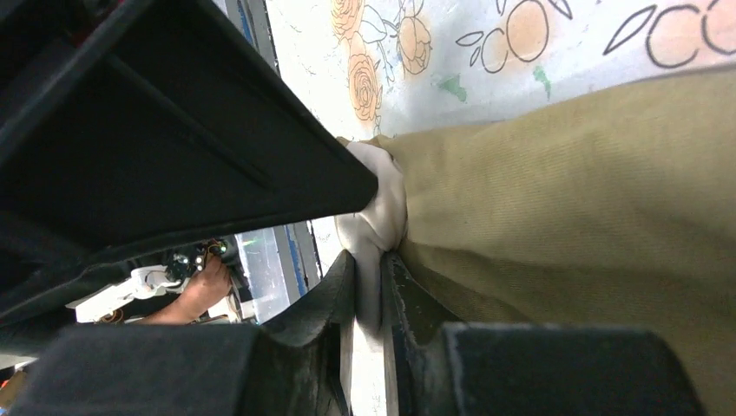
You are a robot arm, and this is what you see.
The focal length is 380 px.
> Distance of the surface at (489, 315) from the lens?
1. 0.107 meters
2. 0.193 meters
1.
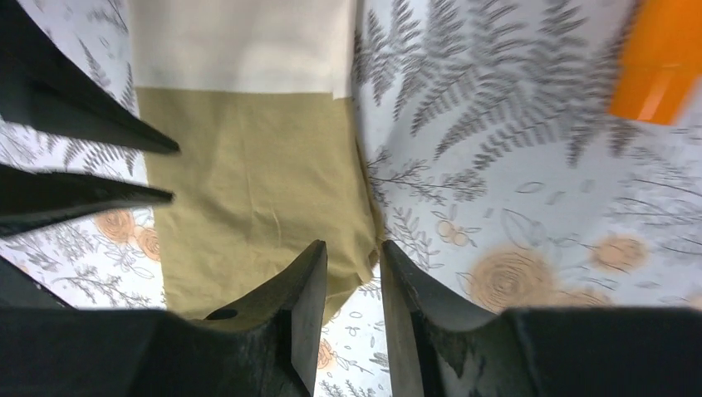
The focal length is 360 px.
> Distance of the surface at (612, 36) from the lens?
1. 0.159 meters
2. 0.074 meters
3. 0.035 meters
1.
